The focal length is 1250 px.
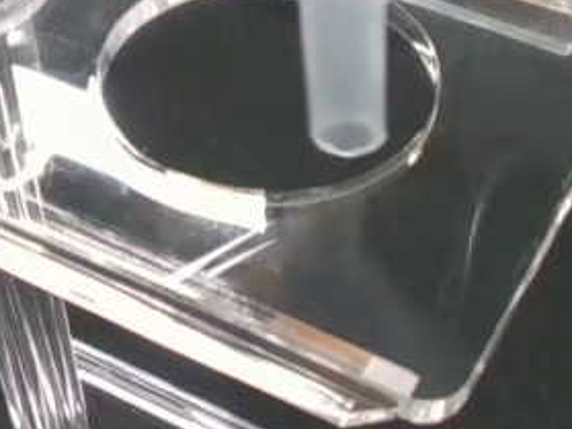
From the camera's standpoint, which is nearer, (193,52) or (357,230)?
(357,230)

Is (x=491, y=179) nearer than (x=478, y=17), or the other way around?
(x=491, y=179)

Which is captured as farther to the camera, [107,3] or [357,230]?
[107,3]

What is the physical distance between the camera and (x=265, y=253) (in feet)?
0.479

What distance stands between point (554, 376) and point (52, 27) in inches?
8.98

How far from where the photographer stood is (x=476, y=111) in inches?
6.40

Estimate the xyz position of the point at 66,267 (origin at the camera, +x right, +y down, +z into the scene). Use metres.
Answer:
(-0.026, 0.006, 0.149)

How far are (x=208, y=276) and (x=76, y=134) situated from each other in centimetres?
2.9

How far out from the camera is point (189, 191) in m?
0.152

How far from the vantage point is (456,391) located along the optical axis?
133 mm

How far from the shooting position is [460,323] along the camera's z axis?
0.456 ft

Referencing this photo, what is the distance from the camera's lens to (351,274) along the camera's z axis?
0.472 feet

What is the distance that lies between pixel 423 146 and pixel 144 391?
0.692ft

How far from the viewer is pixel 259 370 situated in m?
0.141

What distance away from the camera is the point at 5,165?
0.511 feet

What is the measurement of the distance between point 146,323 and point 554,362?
0.784ft

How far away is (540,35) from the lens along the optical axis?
0.173 meters

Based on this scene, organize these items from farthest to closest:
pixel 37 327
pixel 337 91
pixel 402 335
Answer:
pixel 37 327
pixel 337 91
pixel 402 335

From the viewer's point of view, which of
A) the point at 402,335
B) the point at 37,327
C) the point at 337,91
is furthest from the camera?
the point at 37,327

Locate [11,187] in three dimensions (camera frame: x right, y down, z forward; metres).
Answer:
(-0.034, -0.003, 0.153)

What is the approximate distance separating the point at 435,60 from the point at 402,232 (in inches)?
1.27

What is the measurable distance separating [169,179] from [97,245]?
1.2 cm

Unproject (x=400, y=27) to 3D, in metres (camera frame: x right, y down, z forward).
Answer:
(0.016, -0.026, 0.174)
